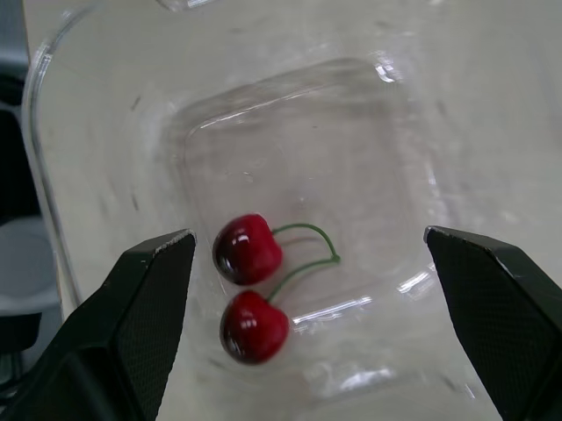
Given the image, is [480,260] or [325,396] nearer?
[480,260]

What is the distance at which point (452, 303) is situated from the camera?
8.9cm

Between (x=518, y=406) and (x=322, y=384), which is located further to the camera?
(x=322, y=384)

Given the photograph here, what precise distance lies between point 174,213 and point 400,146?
0.120m

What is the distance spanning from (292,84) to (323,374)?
0.147 m

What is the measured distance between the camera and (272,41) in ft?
0.569

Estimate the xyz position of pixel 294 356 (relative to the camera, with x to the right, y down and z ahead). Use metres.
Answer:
(0.007, 0.073, 0.172)

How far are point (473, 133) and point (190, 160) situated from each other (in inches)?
5.62

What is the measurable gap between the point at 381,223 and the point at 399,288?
1.36 inches

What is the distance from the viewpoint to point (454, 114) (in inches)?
6.65

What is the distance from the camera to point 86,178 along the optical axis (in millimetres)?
175

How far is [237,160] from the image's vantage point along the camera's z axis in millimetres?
175

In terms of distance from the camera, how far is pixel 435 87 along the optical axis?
0.170m

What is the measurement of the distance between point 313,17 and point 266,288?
5.47 inches

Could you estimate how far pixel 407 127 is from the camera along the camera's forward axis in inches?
6.77

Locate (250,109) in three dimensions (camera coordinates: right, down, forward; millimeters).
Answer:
(-16, -52, 175)

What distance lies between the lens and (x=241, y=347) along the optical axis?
15.5 centimetres

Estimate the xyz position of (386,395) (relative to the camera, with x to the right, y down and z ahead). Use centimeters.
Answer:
(5.2, 9.1, 16.8)

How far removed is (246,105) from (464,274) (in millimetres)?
131

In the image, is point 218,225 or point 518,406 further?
point 218,225

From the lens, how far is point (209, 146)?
0.175m
